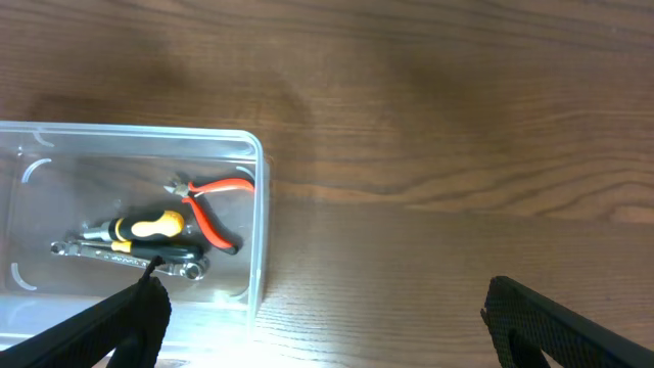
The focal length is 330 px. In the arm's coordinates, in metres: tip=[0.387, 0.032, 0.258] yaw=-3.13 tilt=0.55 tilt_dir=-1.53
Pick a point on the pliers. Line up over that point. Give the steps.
Pliers: pixel (185, 189)
Going straight down, the gripper lands at: (329, 245)
Offset right in the picture ≈ -0.160 m
Offset up in the picture ≈ 0.060 m
Picture right, in the arm's axes = (cos(yaw), sin(yaw)) = (cos(-3.13), sin(-3.13)) = (-1.000, -0.012)
Picture up, in the arm's axes = (-sin(yaw), cos(yaw)) = (0.012, -1.000)
Move = offset right · picture right + offset up · picture up = -0.160 · (-1.000, -0.012) + 0.060 · (0.012, -1.000) = (0.161, -0.058) m
New position = tip + move = (0.387, 0.032) + (0.161, -0.058) = (0.548, -0.026) m
Distance to move = √(0.161² + (-0.058)²) = 0.171 m
Already lined up (within 0.02 m)? 0.171 ≥ 0.02, so no
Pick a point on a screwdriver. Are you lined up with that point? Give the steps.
Screwdriver: pixel (157, 225)
Going straight down, the gripper lands at: (329, 245)
Offset right in the picture ≈ -0.177 m
Offset up in the picture ≈ 0.020 m
Picture right, in the arm's axes = (cos(yaw), sin(yaw)) = (cos(-3.13), sin(-3.13)) = (-1.000, -0.012)
Picture up, in the arm's axes = (-sin(yaw), cos(yaw)) = (0.012, -1.000)
Move = offset right · picture right + offset up · picture up = -0.177 · (-1.000, -0.012) + 0.020 · (0.012, -1.000) = (0.177, -0.018) m
New position = tip + move = (0.387, 0.032) + (0.177, -0.018) = (0.564, 0.014) m
Distance to move = √(0.177² + (-0.018)²) = 0.178 m
Lined up (within 0.02 m)? 0.178 ≥ 0.02, so no
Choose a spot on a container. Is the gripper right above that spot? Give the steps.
Container: pixel (87, 173)
Going straight down, the gripper lands at: (329, 245)
Offset right in the picture ≈ -0.276 m
Offset up in the picture ≈ 0.077 m
Picture right, in the arm's axes = (cos(yaw), sin(yaw)) = (cos(-3.13), sin(-3.13)) = (-1.000, -0.012)
Picture up, in the arm's axes = (-sin(yaw), cos(yaw)) = (0.012, -1.000)
Move = offset right · picture right + offset up · picture up = -0.276 · (-1.000, -0.012) + 0.077 · (0.012, -1.000) = (0.277, -0.074) m
New position = tip + move = (0.387, 0.032) + (0.277, -0.074) = (0.664, -0.042) m
Distance to move = √(0.277² + (-0.074)²) = 0.287 m
Lined up (within 0.02 m)? 0.287 ≥ 0.02, so no
